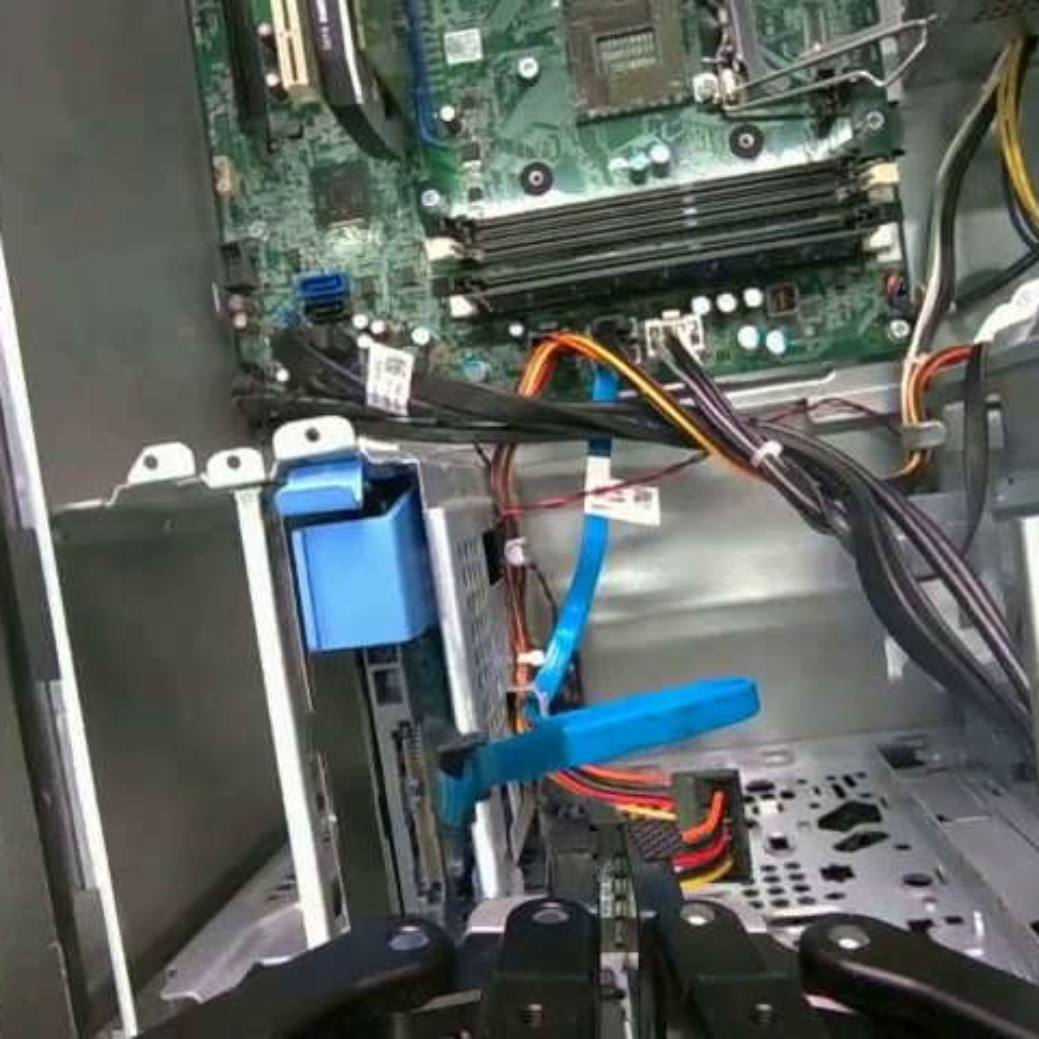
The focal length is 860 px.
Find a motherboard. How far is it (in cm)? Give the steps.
Position in the image: (455, 182)
Edge pixels: (217, 193), (895, 193)
Size in pixels = 895 − 217 = 678 px
Physical size ≈ 24.2 cm
Depth = focal length × physical size ÷ size in pixels = 860 × 24.2 ÷ 678 = 30.7 cm
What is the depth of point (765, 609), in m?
0.326
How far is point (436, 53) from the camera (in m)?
0.308
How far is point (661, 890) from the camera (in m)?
0.125
